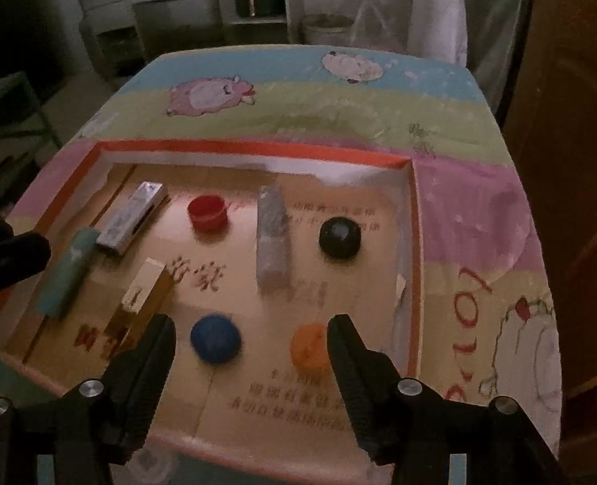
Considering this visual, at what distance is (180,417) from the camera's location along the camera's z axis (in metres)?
0.173

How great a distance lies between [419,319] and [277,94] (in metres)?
0.311

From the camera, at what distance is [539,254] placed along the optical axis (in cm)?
23.6

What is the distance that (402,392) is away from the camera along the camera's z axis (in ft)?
0.253

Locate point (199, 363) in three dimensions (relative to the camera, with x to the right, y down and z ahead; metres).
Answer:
(-0.059, 0.075, 0.193)

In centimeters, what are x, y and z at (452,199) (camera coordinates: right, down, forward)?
(13.4, -3.6, 27.2)

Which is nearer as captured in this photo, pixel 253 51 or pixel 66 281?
pixel 66 281

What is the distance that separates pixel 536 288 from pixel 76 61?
3.037m

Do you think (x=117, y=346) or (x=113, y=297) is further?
(x=113, y=297)

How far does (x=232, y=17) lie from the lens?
137.9 cm

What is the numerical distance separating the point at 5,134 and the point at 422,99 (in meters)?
2.261

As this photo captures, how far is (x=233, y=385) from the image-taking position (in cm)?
18.6

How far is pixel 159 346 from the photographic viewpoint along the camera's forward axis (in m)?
0.095

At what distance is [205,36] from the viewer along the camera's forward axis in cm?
160.4

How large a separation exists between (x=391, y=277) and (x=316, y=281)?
51mm

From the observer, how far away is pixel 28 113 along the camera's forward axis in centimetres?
169.1

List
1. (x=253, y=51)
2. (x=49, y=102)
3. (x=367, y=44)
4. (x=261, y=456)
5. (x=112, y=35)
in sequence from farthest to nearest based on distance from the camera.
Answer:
(x=49, y=102)
(x=112, y=35)
(x=367, y=44)
(x=253, y=51)
(x=261, y=456)

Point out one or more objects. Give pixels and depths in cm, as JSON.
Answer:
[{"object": "orange cap", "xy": [309, 345], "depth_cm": 18.7}, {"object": "orange-rimmed shallow tray", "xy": [249, 147], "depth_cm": 27.2}]
